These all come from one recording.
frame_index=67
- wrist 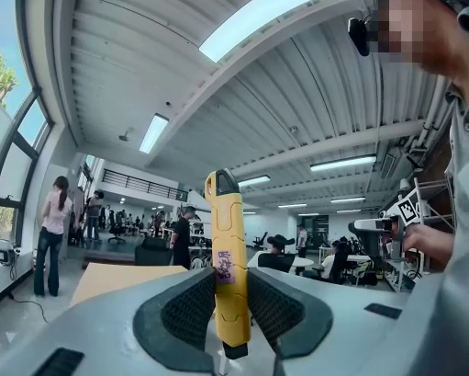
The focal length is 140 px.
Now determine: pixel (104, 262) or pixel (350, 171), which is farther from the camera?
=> pixel (350, 171)
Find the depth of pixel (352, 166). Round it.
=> about 2.9 meters
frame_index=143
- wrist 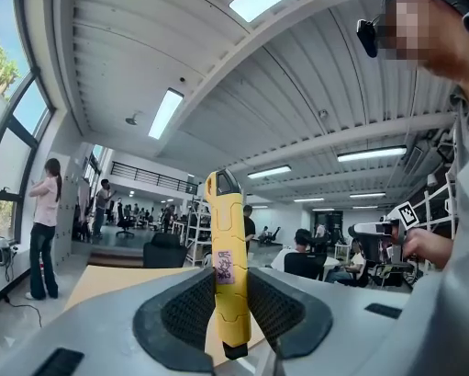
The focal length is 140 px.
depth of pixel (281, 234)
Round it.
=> about 6.0 meters
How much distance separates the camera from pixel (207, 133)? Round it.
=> about 2.7 meters
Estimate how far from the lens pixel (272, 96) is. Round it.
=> about 1.7 meters
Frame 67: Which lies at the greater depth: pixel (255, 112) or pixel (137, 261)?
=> pixel (255, 112)
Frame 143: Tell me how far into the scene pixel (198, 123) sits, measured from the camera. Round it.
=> about 2.4 meters
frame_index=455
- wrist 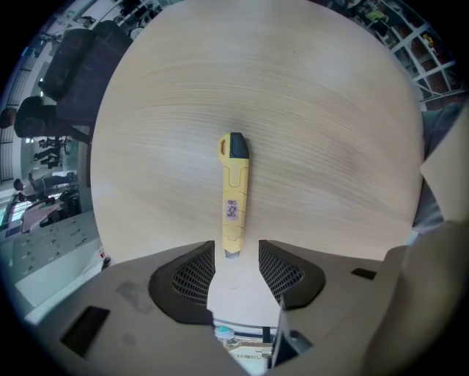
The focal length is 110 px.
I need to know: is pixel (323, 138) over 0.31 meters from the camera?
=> no
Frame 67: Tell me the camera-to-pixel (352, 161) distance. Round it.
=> about 2.1 meters
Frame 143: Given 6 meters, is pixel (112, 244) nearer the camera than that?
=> yes
